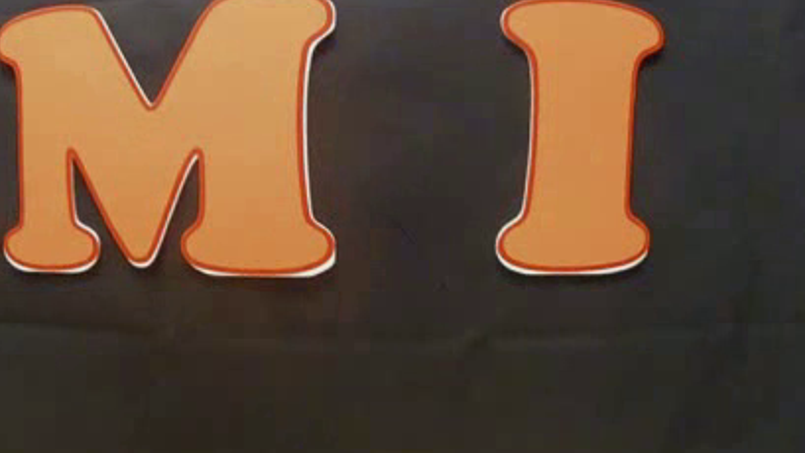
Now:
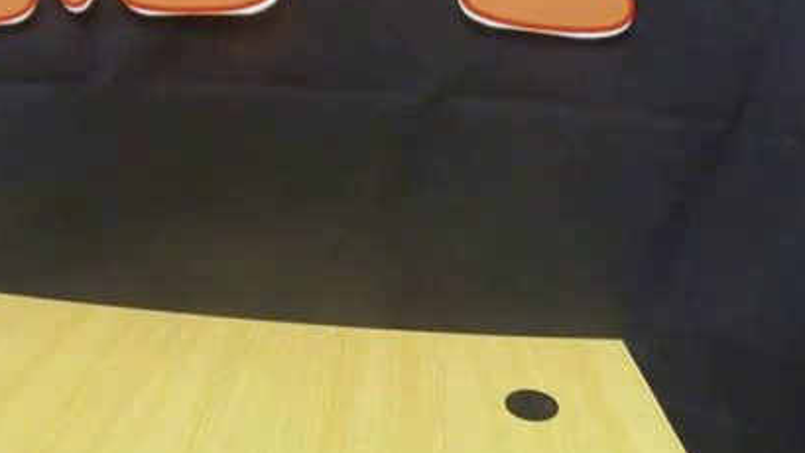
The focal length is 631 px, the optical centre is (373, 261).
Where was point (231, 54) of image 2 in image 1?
[291, 310]
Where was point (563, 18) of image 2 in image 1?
[589, 258]
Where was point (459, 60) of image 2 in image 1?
[499, 307]
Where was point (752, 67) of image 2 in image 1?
[753, 269]
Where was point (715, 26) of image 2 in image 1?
[718, 239]
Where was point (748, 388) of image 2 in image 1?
out of view
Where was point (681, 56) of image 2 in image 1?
[690, 271]
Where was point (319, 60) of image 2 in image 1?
[372, 313]
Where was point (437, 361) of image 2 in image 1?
out of view
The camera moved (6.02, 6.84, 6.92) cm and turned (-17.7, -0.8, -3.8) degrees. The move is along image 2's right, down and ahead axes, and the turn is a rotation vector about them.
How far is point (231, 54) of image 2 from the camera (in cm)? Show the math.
In image 1: (291, 310)
Lens distortion: too large to triangulate
Depth by eye ≈ 53.9 cm
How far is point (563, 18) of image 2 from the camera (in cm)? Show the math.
In image 1: (589, 258)
Lens distortion: too large to triangulate
Depth by eye ≈ 51.0 cm
